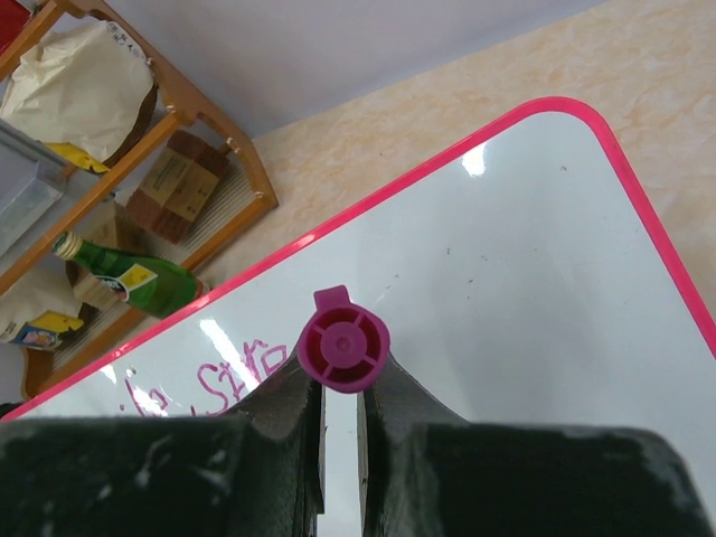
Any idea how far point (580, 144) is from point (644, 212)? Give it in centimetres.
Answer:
3.8
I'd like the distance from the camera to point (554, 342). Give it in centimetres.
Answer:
19.2
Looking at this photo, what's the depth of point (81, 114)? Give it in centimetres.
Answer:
46.2
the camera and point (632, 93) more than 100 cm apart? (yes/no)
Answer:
no
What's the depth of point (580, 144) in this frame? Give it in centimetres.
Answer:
17.9
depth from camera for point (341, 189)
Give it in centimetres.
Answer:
53.4
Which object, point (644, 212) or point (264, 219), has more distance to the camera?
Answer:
point (264, 219)
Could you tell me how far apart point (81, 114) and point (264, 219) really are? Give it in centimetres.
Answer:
23.3
